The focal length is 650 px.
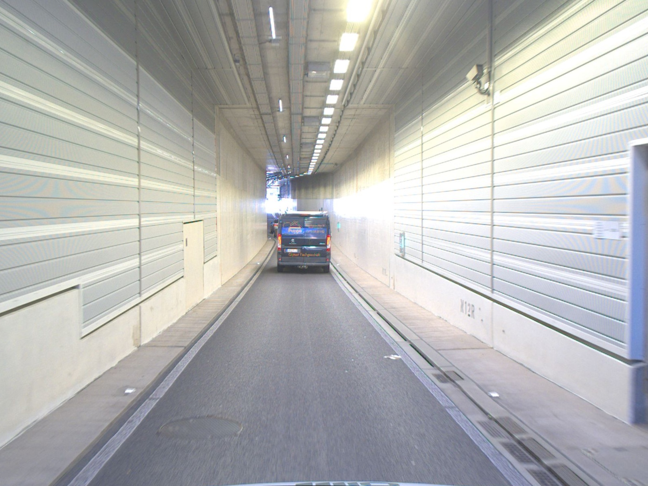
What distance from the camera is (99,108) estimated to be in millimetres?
6914

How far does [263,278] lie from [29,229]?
17793 millimetres

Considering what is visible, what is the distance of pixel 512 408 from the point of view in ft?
19.8

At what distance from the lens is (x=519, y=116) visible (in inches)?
318

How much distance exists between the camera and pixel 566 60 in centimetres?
671

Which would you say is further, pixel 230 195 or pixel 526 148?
pixel 230 195

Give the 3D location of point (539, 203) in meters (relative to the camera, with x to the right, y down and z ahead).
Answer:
(2.42, -0.43, 7.40)

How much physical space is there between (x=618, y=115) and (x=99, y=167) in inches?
200

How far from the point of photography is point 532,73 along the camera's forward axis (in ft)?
24.9

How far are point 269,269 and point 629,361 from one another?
21.7 metres

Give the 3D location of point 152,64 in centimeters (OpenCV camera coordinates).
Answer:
(-252, -249, 951)

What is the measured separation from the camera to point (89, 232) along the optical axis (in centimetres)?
658

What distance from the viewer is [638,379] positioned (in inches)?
209

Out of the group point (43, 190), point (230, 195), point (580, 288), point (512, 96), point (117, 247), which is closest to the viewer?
point (43, 190)

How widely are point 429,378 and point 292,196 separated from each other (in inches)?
2610

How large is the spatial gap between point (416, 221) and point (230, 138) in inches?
347

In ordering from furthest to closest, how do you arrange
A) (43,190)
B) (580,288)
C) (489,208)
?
(489,208) → (580,288) → (43,190)

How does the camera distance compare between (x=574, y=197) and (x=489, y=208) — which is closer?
(x=574, y=197)

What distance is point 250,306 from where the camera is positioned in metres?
14.5

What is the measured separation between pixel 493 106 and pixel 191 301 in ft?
23.1

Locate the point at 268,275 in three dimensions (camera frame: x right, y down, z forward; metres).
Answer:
(-2.03, 1.12, 23.86)

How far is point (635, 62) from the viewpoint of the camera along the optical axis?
5.39m
